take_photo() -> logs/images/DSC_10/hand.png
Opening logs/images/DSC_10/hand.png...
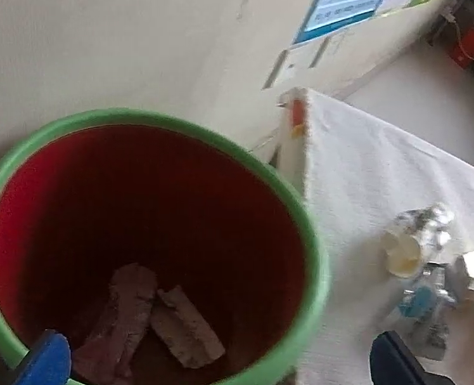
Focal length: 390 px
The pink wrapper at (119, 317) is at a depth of 38.9 cm.
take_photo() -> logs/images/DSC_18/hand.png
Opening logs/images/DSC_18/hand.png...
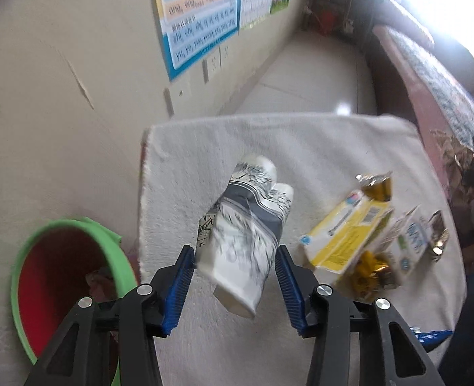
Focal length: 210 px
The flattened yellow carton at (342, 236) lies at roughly 18.4 cm from the camera.
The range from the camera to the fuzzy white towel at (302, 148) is 27.3 cm.
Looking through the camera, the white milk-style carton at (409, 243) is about 18.1 cm away.
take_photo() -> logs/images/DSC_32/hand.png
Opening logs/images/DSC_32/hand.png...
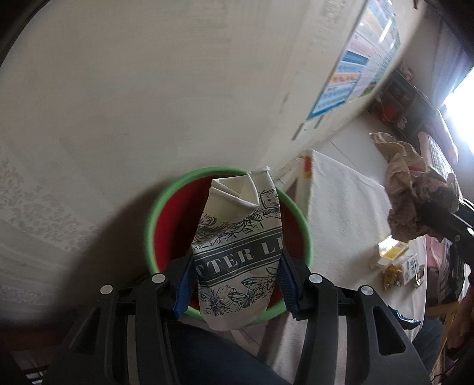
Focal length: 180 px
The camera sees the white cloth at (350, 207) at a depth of 33.7 cm.
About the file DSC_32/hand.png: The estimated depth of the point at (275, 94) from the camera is 30.0 cm.
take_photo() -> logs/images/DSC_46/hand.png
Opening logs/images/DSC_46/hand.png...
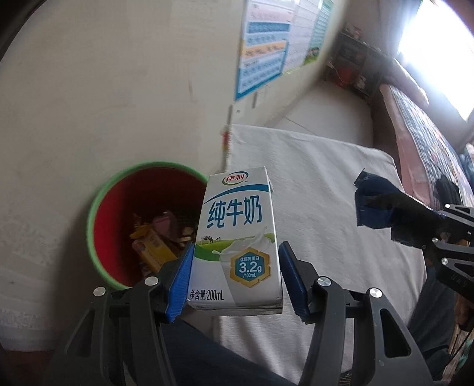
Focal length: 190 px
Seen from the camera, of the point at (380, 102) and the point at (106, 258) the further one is the point at (380, 102).
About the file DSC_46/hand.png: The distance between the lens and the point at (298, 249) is 28.1 cm.
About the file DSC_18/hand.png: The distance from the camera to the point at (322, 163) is 26.5 cm.
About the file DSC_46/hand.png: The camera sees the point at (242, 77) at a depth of 50.7 cm.
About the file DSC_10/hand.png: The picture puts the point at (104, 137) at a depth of 30.8 cm.
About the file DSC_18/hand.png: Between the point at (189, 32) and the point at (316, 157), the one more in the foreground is the point at (316, 157).
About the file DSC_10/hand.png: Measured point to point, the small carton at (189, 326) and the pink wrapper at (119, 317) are 8.0 cm apart.
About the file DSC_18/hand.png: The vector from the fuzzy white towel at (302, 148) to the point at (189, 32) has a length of 38.9 cm.
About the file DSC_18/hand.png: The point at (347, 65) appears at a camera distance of 122.9 cm.
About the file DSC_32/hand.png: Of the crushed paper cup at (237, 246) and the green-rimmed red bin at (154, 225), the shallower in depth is the crushed paper cup.
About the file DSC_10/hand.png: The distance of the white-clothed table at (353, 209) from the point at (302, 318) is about 16.5 cm.
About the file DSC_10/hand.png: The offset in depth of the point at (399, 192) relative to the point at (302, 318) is 17.9 cm.
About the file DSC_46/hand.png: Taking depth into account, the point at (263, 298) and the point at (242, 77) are 60.2 cm apart.
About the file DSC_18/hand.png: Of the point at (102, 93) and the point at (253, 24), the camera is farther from the point at (253, 24).
